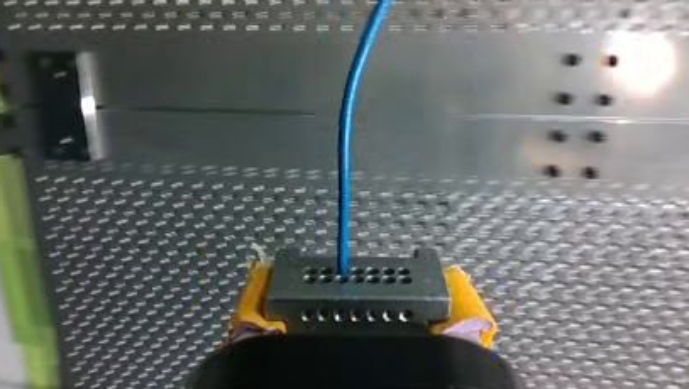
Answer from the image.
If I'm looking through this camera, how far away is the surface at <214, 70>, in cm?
I'd estimate 44.7 cm.
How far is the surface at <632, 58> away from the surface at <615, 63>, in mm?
About 12 mm.
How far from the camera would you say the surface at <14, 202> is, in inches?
That's 20.3 in.
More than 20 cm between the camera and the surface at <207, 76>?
Yes.
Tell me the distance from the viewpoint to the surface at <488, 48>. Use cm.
The depth is 40.8 cm.
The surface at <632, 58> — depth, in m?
Looks like 0.395 m.
